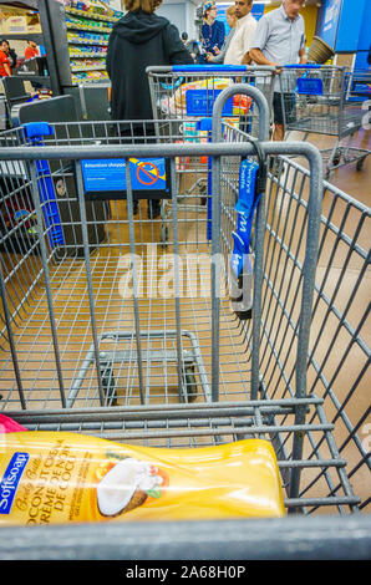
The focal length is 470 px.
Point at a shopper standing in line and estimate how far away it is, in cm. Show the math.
Location: (227, 37)
Endpoints: (216, 62), (234, 6)
Apparent size = sqrt((234 - 216)**2 + (62 - 6)**2) = 59 px
Real size ~ 52.4 cm
Depth = focal length * real size / apparent size = 470 * 52.4 / 59 = 417.4 cm
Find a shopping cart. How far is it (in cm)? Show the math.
Location: (197, 116)
Endpoints: (164, 242), (216, 66)
Apparent size = sqrt((216 - 164)**2 + (242 - 66)**2) = 184 px
Real size ~ 89.9 cm
Depth = focal length * real size / apparent size = 470 * 89.9 / 184 = 229.6 cm
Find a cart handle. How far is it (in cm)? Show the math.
Location: (219, 69)
Endpoints: (171, 69), (274, 69)
Apparent size = 274 - 171 = 103 px
Real size ~ 45.6 cm
Depth = focal length * real size / apparent size = 470 * 45.6 / 103 = 208.1 cm
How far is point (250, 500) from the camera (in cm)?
88.9
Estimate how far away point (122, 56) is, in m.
2.593
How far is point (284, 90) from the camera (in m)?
3.263
